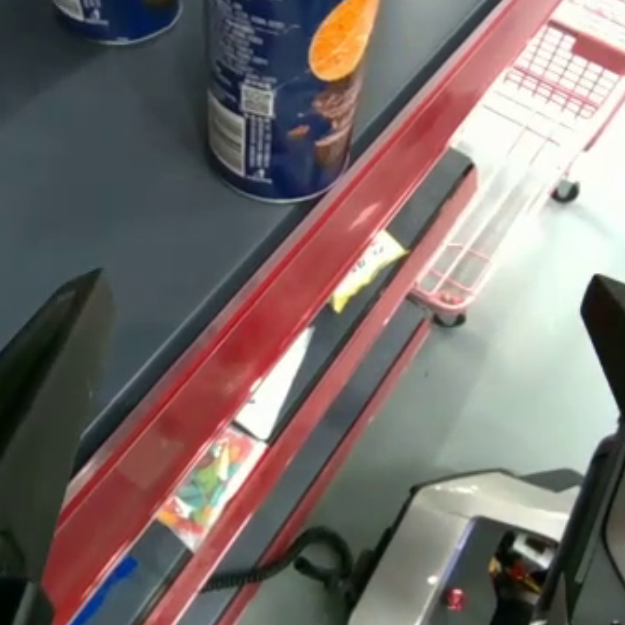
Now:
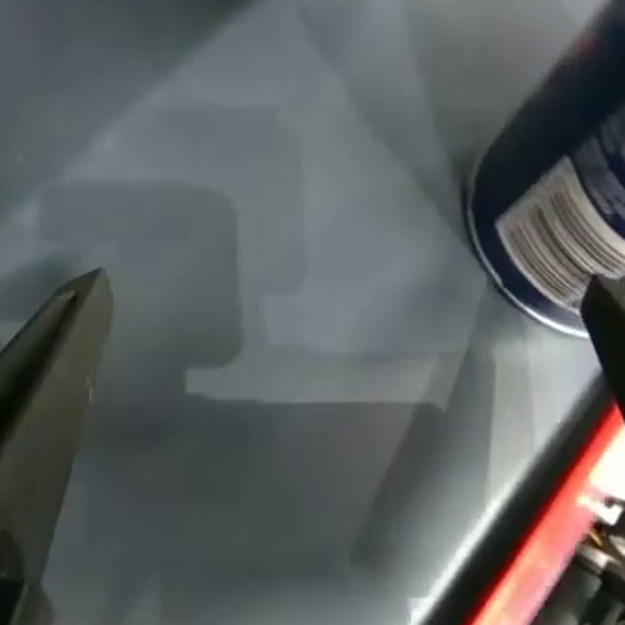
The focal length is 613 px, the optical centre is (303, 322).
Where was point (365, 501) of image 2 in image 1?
[133, 277]
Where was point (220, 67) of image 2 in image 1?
[66, 88]
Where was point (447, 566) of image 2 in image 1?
[179, 306]
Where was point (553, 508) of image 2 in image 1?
[244, 279]
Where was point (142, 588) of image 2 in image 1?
[2, 322]
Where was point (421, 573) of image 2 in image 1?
[163, 309]
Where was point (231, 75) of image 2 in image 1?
[72, 91]
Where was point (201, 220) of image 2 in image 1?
[50, 156]
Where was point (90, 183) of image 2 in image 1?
out of view
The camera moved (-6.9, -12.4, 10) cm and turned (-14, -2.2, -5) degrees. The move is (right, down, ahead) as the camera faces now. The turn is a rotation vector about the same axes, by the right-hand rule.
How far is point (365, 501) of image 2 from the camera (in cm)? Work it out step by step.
In image 1: (133, 277)
Lens distortion: small
Without the rotation = (133, 277) rotated by (14, 2.2, 5) degrees = (161, 107)
Parallax in y = 107 - 501 = -394 px
Pixels from centre = 107 - 322 = -215 px
Depth = (focal length * move down - pixels from centre * move ahead) / parallax = (613 * (-12.4) - (-215) * 10) / (-394) = (-7601.2 - (-2150)) / (-394) = -5451.2 / (-394) = 13.8 cm
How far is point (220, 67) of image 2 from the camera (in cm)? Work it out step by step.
In image 1: (66, 88)
Lens distortion: small
Without the rotation = (66, 88) rotated by (14, 2.2, 5) degrees = (92, -123)
Parallax in y = -123 - 67 = -190 px
Pixels from centre = -123 - 322 = -445 px
Depth = (focal length * move down - pixels from centre * move ahead) / parallax = (613 * (-12.4) - (-445) * 10) / (-190) = (-7601.2 - (-4450)) / (-190) = -3151.2 / (-190) = 16.6 cm
